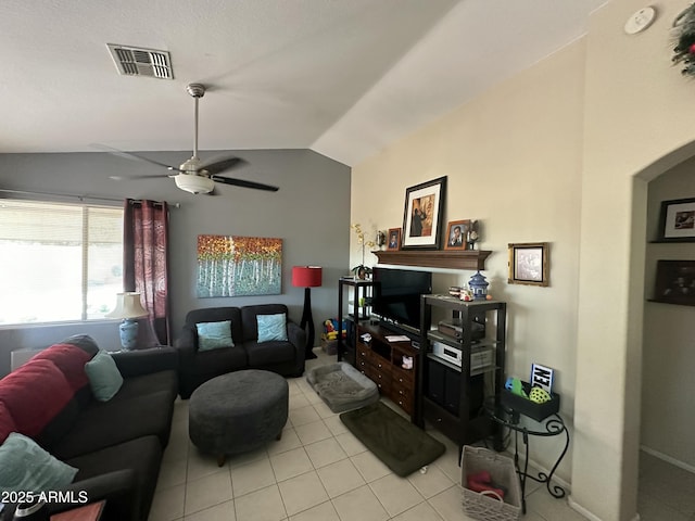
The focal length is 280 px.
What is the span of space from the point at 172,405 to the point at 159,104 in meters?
2.58

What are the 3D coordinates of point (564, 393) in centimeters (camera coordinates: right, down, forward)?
(151, 93, 193)

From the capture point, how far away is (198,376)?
3.07 m

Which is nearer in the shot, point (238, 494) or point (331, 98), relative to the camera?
point (238, 494)

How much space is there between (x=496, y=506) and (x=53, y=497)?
7.15 feet

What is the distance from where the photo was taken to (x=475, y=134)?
259 cm

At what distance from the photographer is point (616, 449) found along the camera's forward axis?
1.57 metres

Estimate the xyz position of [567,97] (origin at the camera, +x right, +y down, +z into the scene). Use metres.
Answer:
(1.53, -1.14, 1.93)

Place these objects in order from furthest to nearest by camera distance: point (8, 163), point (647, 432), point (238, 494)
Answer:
point (8, 163), point (647, 432), point (238, 494)

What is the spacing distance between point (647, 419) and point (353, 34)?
12.2 feet

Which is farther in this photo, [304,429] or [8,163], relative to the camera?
[8,163]

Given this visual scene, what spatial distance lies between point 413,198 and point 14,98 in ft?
11.6

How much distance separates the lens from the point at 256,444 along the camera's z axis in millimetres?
2105

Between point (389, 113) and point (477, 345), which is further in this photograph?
point (389, 113)

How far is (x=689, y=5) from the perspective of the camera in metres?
1.29

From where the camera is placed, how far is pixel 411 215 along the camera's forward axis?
10.9 feet

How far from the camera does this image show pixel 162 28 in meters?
1.60

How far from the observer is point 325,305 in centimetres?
461

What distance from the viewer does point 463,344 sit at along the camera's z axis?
6.99 ft

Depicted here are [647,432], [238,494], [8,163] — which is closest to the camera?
[238,494]

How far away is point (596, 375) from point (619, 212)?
3.14 ft

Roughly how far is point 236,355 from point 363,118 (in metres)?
3.17

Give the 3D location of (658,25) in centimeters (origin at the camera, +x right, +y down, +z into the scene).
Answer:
(157, -118, 140)
